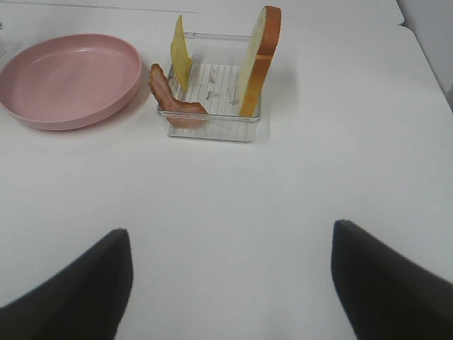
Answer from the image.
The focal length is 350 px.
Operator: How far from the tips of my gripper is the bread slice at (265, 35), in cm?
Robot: Distance is 34.2 cm.
